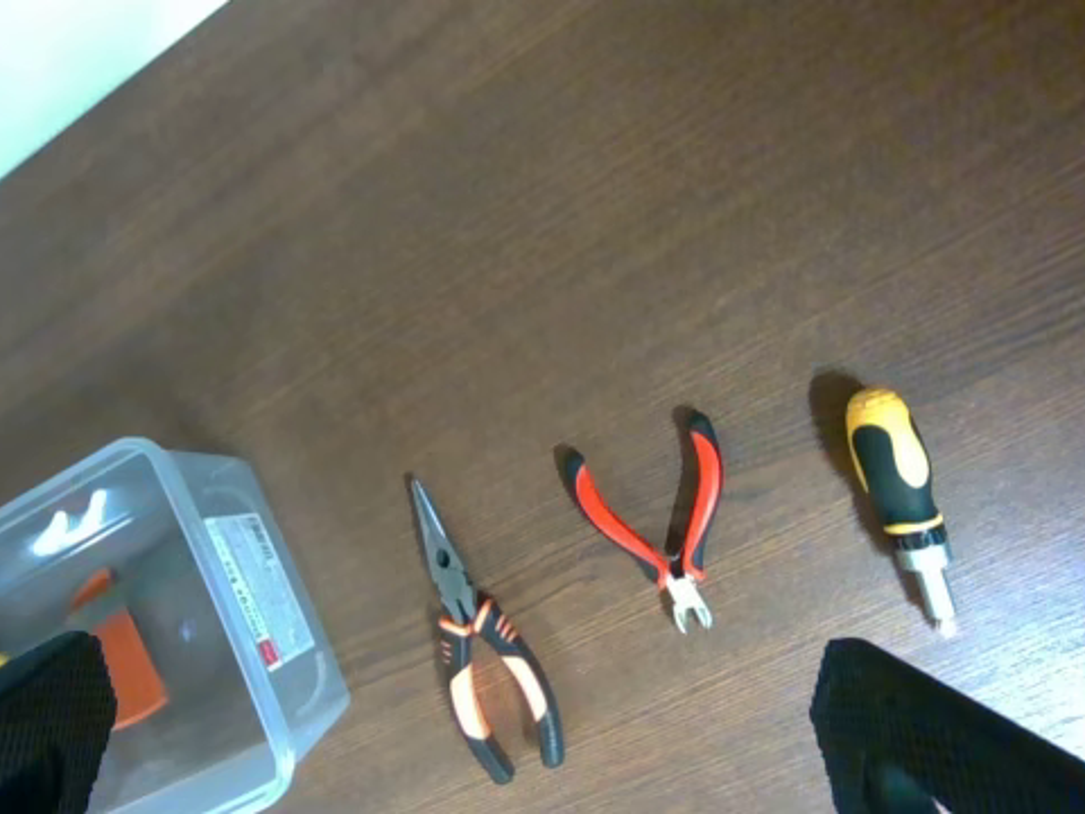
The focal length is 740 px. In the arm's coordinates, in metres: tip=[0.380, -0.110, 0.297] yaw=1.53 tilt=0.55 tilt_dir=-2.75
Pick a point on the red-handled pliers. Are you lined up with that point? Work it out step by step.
Red-handled pliers: pixel (676, 568)
Spot straight below the gripper: (606, 511)
Error right in the picture: about 0.035 m
Error up in the picture: about -0.028 m
Picture right, in the arm's axes = (cos(yaw), sin(yaw)) = (cos(1.53), sin(1.53)) = (0.041, 0.999)
Picture up, in the arm's axes = (-sin(yaw), cos(yaw)) = (-0.999, 0.041)
Move = error right * picture right + error up * picture up = 0.035 * (0.041, 0.999) + (-0.028) * (-0.999, 0.041) = (0.029, 0.034) m
Goal = tip + move = (0.380, -0.110) + (0.029, 0.034) = (0.409, -0.076) m
Distance to move = sqrt(0.029^2 + 0.034^2) = 0.045 m
Lined up (within 0.02 m)? 0.045 >= 0.02, so no
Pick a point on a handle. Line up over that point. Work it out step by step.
Handle: pixel (891, 460)
Spot straight below the gripper: (606, 511)
Error right in the picture: about 0.129 m
Error up in the picture: about 0.028 m
Picture right, in the arm's axes = (cos(yaw), sin(yaw)) = (cos(1.53), sin(1.53)) = (0.041, 0.999)
Picture up, in the arm's axes = (-sin(yaw), cos(yaw)) = (-0.999, 0.041)
Move = error right * picture right + error up * picture up = 0.129 * (0.041, 0.999) + 0.028 * (-0.999, 0.041) = (-0.023, 0.130) m
Goal = tip + move = (0.380, -0.110) + (-0.023, 0.130) = (0.357, 0.020) m
Distance to move = sqrt((-0.023)^2 + 0.130^2) = 0.132 m
Lined up to begin with (within 0.02 m)? 0.132 >= 0.02, so no
